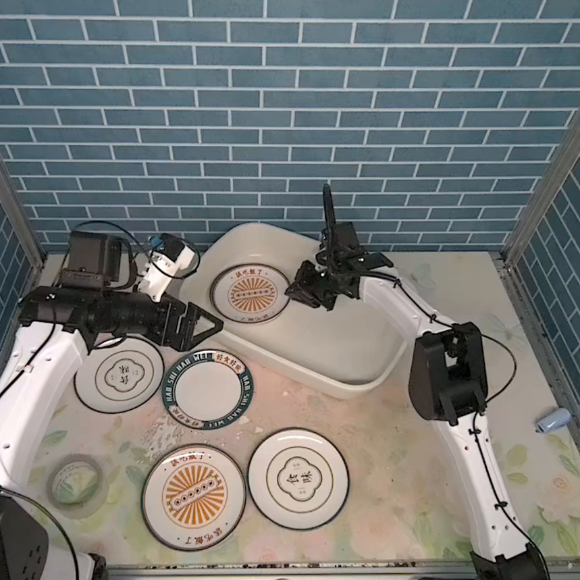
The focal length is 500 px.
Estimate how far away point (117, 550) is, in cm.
81.1
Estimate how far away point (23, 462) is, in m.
0.45
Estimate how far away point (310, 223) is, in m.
1.19
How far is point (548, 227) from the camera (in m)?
1.13
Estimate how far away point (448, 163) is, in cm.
107.2
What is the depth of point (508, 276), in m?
1.25
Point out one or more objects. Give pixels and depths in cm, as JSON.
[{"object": "clear tape roll", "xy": [76, 485], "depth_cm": 87.7}, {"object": "green rim plate", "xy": [204, 389], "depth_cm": 99.5}]
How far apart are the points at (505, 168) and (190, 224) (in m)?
0.72
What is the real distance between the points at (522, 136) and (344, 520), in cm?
83.5
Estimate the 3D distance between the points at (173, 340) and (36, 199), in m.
0.66
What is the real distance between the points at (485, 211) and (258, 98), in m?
0.61
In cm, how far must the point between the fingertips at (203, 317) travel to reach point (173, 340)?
9.5
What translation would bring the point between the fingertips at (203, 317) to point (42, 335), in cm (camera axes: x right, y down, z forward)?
-14.2, 0.9, -24.9
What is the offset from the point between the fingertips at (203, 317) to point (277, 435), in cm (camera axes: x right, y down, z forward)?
12.1, 22.2, 14.7
